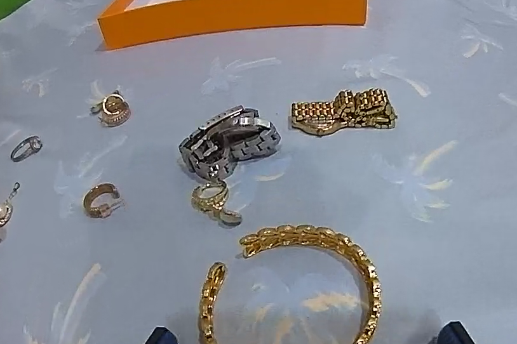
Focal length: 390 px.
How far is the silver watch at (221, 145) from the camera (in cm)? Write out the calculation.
Physical span ≈ 4.1 cm
Edge pixels: (185, 164), (269, 121)
Apparent span = √((269 − 185)² + (164 − 121)²) = 94 px
Depth = focal length × physical span / apparent span = 390 × 4.1 / 94 = 17.0 cm
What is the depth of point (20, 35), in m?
0.321
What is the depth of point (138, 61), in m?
0.241
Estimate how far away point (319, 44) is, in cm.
23.8
